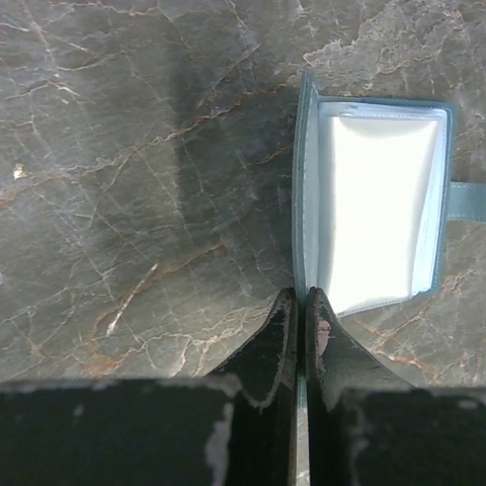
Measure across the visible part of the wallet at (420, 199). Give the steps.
Physical span: about 10.2 cm
Edge pixels: (411, 297), (430, 101)
Span in pixels = sqrt((430 - 411)^2 + (297 - 101)^2) = 197 px
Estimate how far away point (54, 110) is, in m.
0.15
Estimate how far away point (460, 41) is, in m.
0.23
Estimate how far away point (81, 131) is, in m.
0.15
